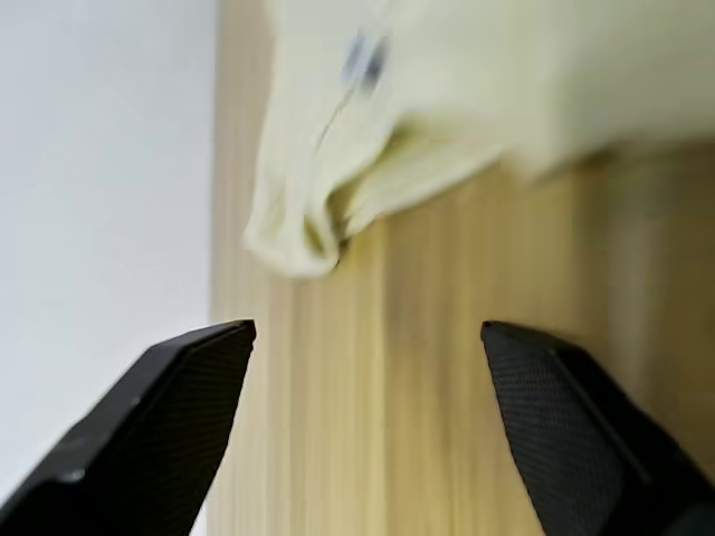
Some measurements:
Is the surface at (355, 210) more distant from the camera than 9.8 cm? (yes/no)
yes
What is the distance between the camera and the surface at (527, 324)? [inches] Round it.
3 in
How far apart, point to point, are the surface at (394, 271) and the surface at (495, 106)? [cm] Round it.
7 cm
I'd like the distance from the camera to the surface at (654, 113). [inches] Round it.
3 in
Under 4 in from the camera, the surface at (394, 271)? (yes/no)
no
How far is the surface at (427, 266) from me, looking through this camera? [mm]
127 mm
